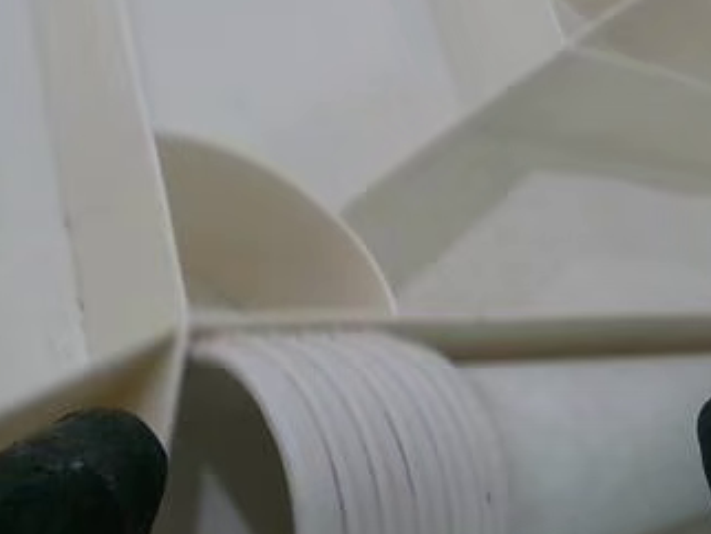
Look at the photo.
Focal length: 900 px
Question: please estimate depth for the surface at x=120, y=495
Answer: The depth is 81 millimeters.

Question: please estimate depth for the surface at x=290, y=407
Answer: The depth is 110 millimeters.

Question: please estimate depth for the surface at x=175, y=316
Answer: The depth is 122 millimeters.

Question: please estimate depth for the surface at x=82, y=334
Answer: The depth is 146 millimeters.

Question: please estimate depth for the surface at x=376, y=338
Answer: The depth is 132 millimeters.

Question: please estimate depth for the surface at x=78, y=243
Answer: The depth is 151 millimeters.

